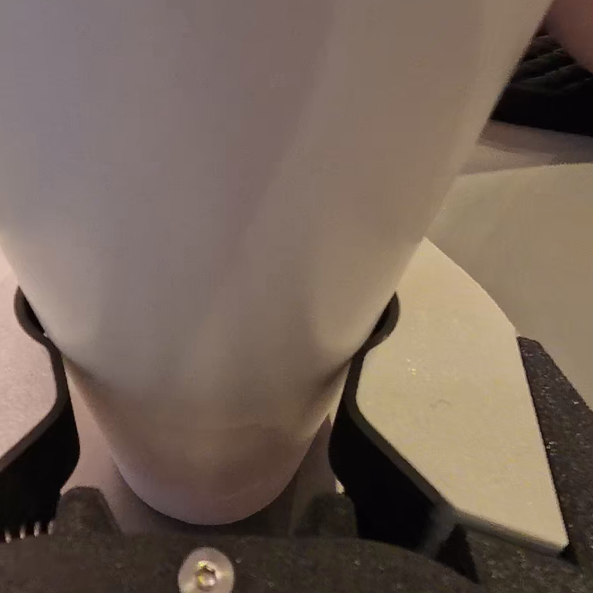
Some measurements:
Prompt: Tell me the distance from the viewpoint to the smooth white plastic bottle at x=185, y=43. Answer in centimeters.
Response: 3.5

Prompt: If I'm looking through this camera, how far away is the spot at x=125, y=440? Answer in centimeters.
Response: 10.3

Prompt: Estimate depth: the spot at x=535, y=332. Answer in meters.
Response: 0.232

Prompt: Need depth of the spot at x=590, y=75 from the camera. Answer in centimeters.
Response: 30.9

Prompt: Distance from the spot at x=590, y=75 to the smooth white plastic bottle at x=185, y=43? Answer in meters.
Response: 0.346

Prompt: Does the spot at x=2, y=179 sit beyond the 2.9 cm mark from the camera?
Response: Yes

